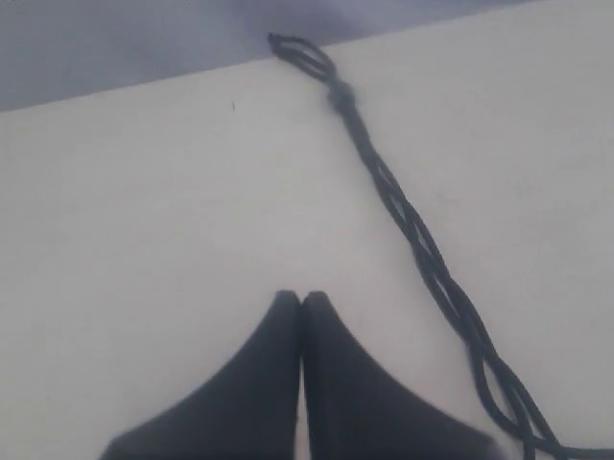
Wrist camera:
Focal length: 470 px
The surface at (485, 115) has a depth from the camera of 56 cm.
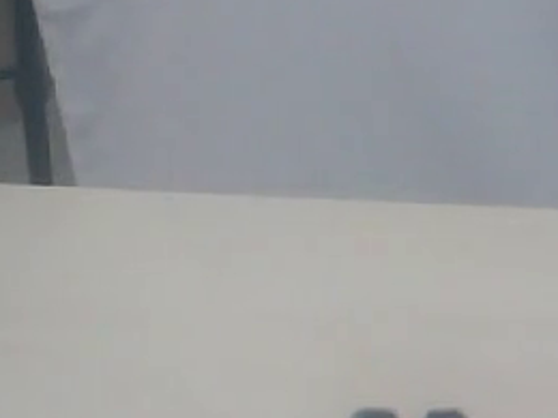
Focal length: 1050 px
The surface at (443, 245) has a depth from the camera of 61 cm.
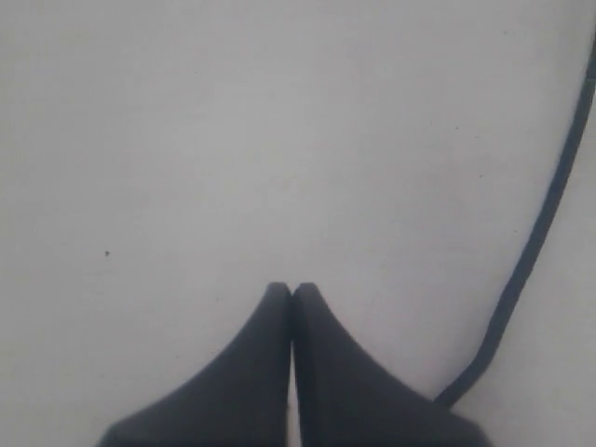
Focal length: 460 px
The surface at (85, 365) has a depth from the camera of 24 cm.
